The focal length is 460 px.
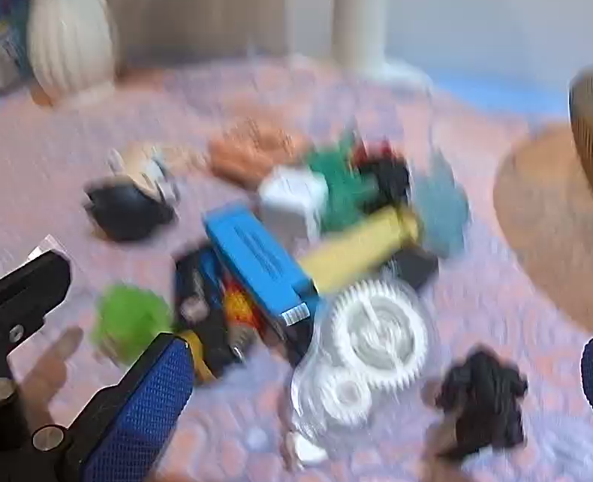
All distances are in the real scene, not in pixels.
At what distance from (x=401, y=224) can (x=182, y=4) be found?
417mm

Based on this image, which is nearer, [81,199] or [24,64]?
[81,199]

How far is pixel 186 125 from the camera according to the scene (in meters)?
0.334

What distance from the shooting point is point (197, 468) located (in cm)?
14.9

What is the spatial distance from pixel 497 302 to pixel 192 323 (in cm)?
13.6

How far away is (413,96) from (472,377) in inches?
9.35

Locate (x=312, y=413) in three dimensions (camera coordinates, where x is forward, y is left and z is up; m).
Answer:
(0.153, -0.004, -0.060)

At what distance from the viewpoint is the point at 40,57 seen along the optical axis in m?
0.349

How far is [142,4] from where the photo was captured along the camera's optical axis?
1.647 ft

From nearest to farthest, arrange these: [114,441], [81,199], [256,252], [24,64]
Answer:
[114,441] < [256,252] < [81,199] < [24,64]

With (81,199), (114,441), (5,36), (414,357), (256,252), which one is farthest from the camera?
(5,36)

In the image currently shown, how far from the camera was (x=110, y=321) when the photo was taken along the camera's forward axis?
159 millimetres

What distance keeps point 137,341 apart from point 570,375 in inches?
6.91

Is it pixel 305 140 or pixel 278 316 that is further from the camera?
pixel 305 140

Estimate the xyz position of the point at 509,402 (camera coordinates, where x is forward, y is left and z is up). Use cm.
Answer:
(14.5, -7.3, -5.9)

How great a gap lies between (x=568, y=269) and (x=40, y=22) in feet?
1.451

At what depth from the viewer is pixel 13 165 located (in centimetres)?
30.2

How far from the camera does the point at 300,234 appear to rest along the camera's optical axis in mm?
236

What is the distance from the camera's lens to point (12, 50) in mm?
468

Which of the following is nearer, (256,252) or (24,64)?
(256,252)

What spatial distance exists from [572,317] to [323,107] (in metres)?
0.217

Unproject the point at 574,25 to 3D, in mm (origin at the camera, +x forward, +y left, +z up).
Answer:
(361, -269, 213)

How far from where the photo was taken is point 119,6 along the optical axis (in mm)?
513
